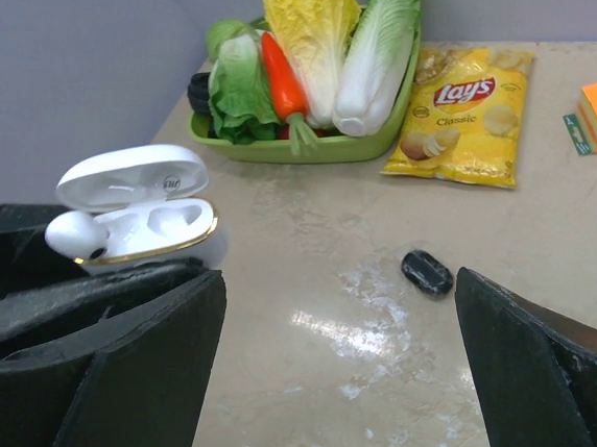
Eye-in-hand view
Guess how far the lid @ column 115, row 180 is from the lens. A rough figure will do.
6 inches.
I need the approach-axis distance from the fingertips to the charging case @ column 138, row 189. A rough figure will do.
1 inch.
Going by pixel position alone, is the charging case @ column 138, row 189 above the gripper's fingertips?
Yes.
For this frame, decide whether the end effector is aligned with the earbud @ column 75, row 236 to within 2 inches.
No.
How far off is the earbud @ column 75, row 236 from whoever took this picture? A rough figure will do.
5 inches.
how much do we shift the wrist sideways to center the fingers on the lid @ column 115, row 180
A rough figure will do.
Left 3 inches.
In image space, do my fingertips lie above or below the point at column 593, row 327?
In the image, the fingertips are above the point at column 593, row 327.
